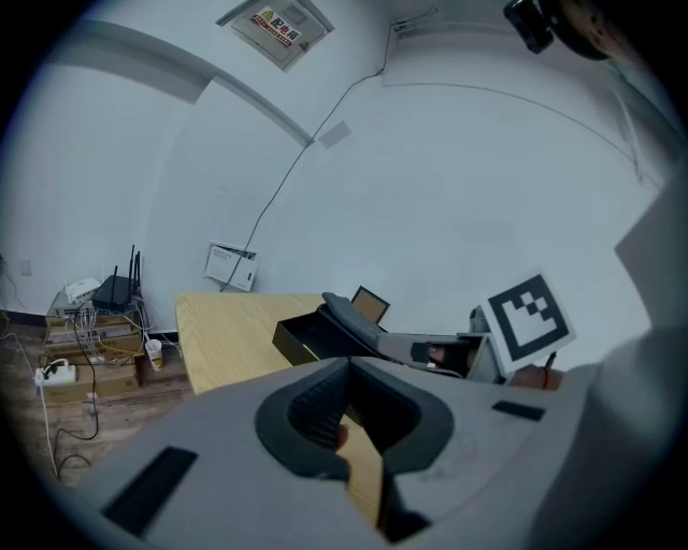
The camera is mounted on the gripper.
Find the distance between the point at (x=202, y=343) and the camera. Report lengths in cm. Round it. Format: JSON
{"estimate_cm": 22}
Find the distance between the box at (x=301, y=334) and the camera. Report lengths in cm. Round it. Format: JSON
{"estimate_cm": 39}
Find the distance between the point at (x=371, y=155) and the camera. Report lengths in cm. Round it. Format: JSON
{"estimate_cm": 73}
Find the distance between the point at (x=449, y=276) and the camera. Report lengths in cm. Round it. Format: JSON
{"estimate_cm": 53}
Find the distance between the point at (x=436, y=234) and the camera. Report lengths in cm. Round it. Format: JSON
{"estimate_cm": 56}
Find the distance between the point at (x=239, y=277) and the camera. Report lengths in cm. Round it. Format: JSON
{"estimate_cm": 85}
